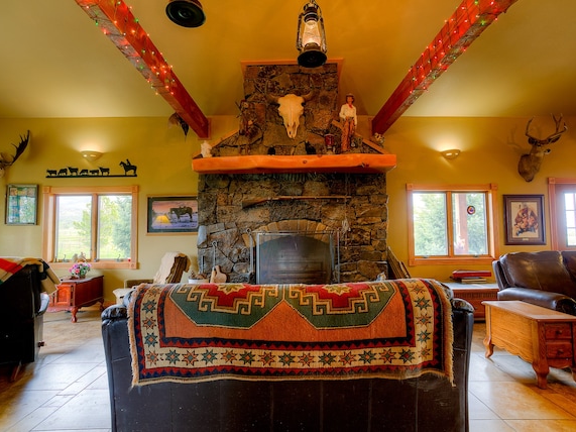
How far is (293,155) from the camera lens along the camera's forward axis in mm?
3781

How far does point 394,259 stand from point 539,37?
121 inches

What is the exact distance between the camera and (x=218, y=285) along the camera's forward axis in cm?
143

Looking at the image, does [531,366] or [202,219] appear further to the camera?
[202,219]

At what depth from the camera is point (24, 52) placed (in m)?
3.77

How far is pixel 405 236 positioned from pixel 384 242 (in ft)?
3.19

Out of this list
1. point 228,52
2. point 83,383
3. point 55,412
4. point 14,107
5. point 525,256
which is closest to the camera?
point 55,412

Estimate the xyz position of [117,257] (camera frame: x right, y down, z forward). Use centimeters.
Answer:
(-269, 66, 487)

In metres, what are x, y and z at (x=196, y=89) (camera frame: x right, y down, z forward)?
(-1.30, -1.80, 4.38)

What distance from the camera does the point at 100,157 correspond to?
16.0ft

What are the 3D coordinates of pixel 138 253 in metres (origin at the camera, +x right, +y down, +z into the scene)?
(-2.32, 0.59, 4.79)

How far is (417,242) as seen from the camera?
487 centimetres

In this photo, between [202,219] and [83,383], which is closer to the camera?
[83,383]

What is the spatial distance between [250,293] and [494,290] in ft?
13.0

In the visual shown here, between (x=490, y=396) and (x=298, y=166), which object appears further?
(x=298, y=166)

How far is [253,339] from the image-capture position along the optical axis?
1.32m

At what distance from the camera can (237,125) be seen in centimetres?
483

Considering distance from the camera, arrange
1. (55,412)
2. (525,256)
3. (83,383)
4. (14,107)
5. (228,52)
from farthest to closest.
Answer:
(14,107), (228,52), (525,256), (83,383), (55,412)

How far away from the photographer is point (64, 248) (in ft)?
16.2

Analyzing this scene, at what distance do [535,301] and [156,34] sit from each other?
470cm

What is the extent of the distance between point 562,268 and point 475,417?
2.06m

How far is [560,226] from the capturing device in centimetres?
486

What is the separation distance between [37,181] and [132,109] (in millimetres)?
1883
